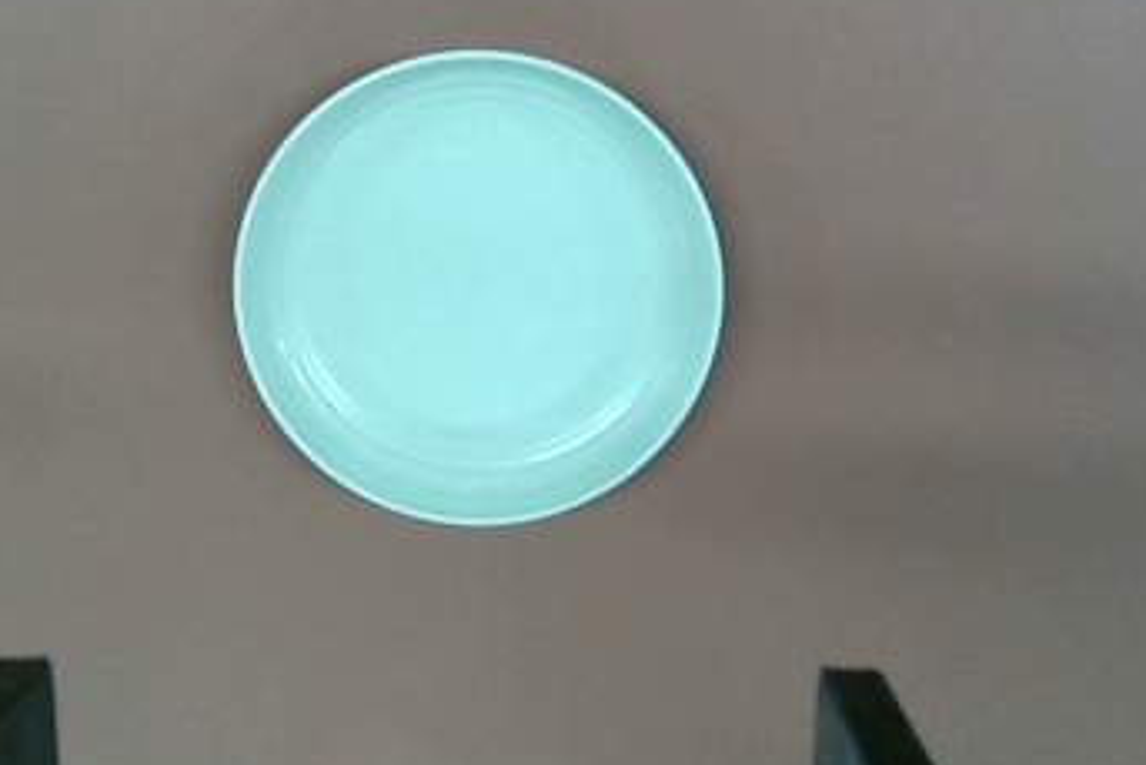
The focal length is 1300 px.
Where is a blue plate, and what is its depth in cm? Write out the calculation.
Position in the image: (476, 255)
Edges: (235, 287), (720, 287)
Size in pixels = 720 - 235 = 485 px
Physical size ~ 19.6 cm
Distance = focal length * physical size / size in pixels = 1300 * 19.6 / 485 = 52.5 cm
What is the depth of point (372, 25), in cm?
52.9
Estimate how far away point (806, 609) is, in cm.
57.6
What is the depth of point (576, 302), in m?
0.545
